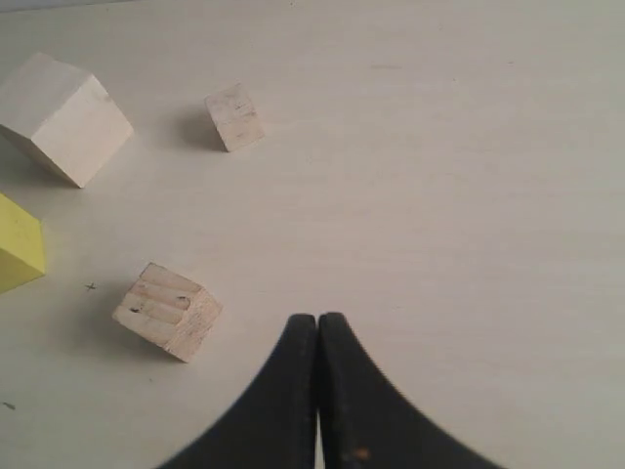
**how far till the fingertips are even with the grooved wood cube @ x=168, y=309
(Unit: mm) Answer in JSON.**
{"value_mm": 202}

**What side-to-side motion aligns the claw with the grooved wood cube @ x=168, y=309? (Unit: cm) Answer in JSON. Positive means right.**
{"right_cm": -10.2}

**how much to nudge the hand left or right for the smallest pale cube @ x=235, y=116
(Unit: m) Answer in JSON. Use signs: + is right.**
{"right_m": -0.067}

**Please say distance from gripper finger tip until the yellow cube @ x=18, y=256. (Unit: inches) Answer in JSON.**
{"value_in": 14.8}

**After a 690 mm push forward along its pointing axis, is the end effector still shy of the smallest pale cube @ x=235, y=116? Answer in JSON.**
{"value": false}

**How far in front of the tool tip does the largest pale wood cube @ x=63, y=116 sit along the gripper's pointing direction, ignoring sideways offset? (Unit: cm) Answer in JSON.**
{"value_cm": 33.6}

